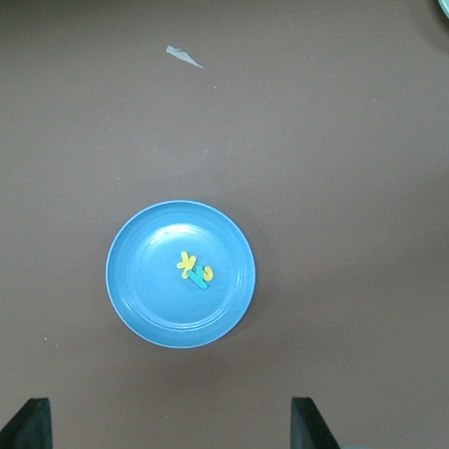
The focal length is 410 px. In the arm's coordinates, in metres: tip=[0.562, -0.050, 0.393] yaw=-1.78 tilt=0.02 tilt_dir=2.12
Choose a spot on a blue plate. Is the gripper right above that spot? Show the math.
Blue plate: at (179, 264)
Spot straight below the gripper: (195, 268)
Offset right in the image ≈ -0.022 m
Offset up in the image ≈ 0.007 m
Image right, in the arm's axes = (cos(yaw), sin(yaw)) = (cos(-1.78), sin(-1.78)) = (-0.208, -0.978)
Image up, in the arm's axes = (-sin(yaw), cos(yaw)) = (0.978, -0.208)
Move = offset right * image right + offset up * image up = -0.022 * (-0.208, -0.978) + 0.007 * (0.978, -0.208) = (0.011, 0.020) m
Target = tip + move = (0.562, -0.050) + (0.011, 0.020) = (0.573, -0.030) m
Length of the move = sqrt(0.011^2 + 0.020^2) = 0.023 m
Lined up (within 0.02 m)? 0.023 >= 0.02, so no
